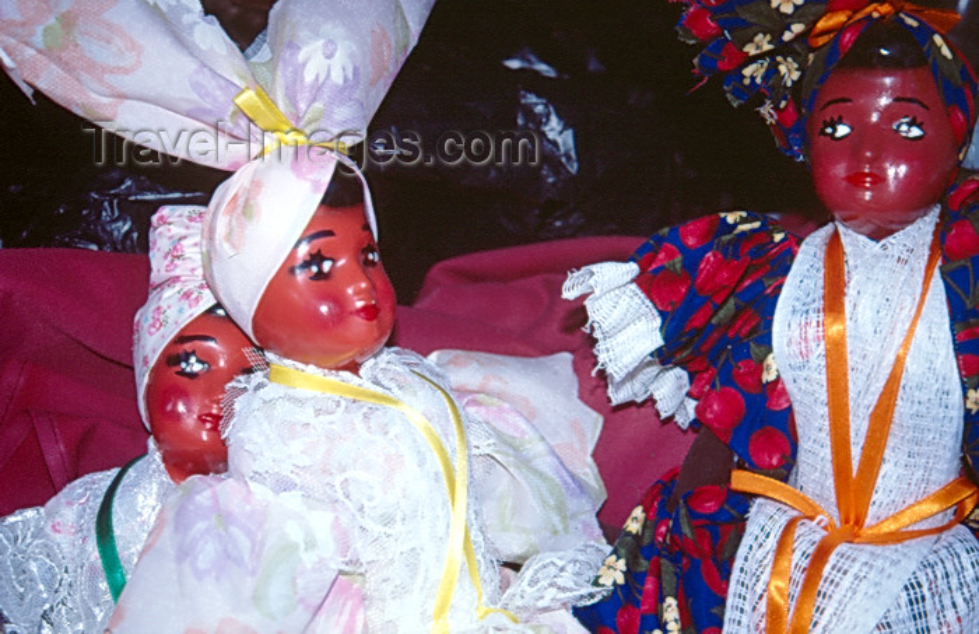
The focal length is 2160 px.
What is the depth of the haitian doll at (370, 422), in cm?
71.0
